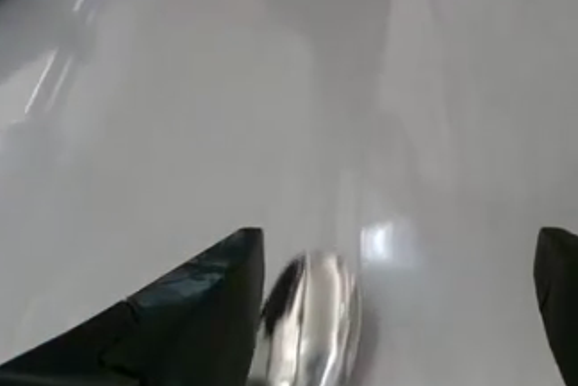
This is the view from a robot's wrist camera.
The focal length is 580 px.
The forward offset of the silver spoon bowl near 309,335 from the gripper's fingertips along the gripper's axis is 2.9 inches.
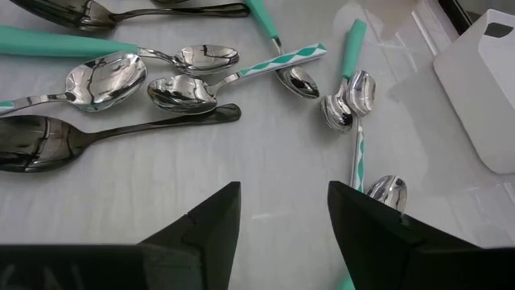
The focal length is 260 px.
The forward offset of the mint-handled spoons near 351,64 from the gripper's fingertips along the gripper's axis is 8.1 inches.
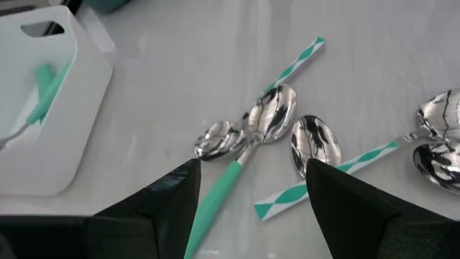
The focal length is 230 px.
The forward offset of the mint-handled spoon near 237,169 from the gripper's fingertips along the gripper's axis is 3.2 inches.
